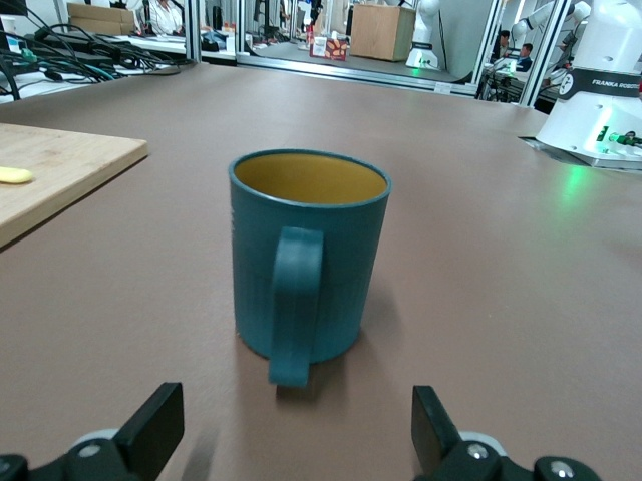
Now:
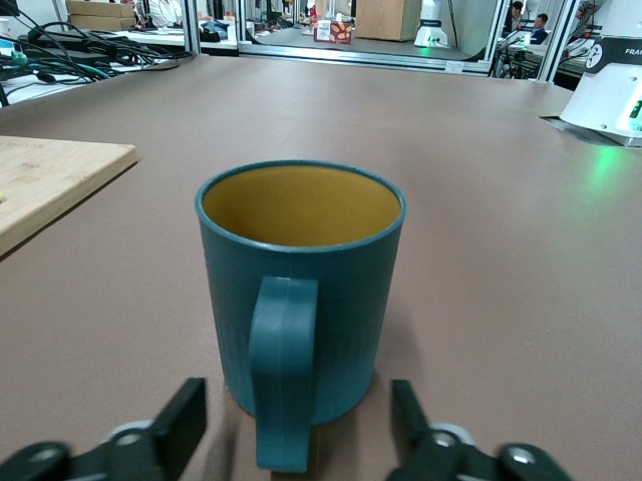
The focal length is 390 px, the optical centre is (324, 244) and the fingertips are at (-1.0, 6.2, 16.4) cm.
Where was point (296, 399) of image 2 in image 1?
[305, 318]
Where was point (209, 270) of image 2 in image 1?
[235, 226]
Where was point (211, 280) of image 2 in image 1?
[236, 235]
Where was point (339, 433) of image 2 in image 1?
[331, 371]
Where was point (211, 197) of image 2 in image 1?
[240, 170]
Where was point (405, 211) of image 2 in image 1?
[391, 187]
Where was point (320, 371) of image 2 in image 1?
[320, 312]
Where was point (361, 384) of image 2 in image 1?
[350, 333]
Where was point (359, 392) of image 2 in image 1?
[348, 340]
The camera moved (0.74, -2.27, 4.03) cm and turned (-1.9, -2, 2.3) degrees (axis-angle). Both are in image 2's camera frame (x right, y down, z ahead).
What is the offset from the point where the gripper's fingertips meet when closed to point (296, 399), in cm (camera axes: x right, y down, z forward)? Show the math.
In image 1: (305, 318)
Lens distortion: small
Without the rotation = (305, 318) rotated by (1.9, 2, -2.3) degrees = (321, 305)
Shift in y = 305 - 399 = -94 px
Pixels from centre = 305 - 244 = 61 px
Depth = (focal length × move down - pixels from centre × move ahead) / shift = (390 × (-2.27) - 61 × 4.03) / (-94) = (-885.3 - 245.83) / (-94) = -1131.13 / (-94) = 12.0 cm
Right of the camera = (x - centre x) × depth / focal length = (296 - 324) × 12.0 / 390 = -0.9 cm
Down from the camera = (y - centre y) × depth / focal length = (399 - 244) × 12.0 / 390 = 4.8 cm
From the fingertips = (right, down, depth) - fingertips = (-0.9, 4.8, 12.0) - (-1.0, 6.2, 16.4) = (0.1, -1.4, -4.4) cm
Is that point where the fingertips would close? maybe
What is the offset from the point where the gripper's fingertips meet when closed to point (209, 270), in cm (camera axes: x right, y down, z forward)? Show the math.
In image 1: (235, 226)
Lens distortion: small
Without the rotation = (235, 226) rotated by (1.9, 2, -2.3) degrees = (248, 216)
Shift in y = 216 - 270 = -54 px
Pixels from centre = 216 - 244 = -28 px
Depth = (focal length × move down - pixels from centre × move ahead) / shift = (390 × (-2.27) - (-28) × 4.03) / (-54) = (-885.3 - (-112.84)) / (-54) = -772.46 / (-54) = 14.3 cm
Right of the camera = (x - centre x) × depth / focal length = (209 - 324) × 14.3 / 390 = -4.2 cm
Down from the camera = (y - centre y) × depth / focal length = (270 - 244) × 14.3 / 390 = 1.0 cm
From the fingertips = (right, down, depth) - fingertips = (-4.2, 1.0, 14.3) - (-1.0, 6.2, 16.4) = (-3.2, -5.2, -2.1) cm
Is that point where the fingertips would close? no
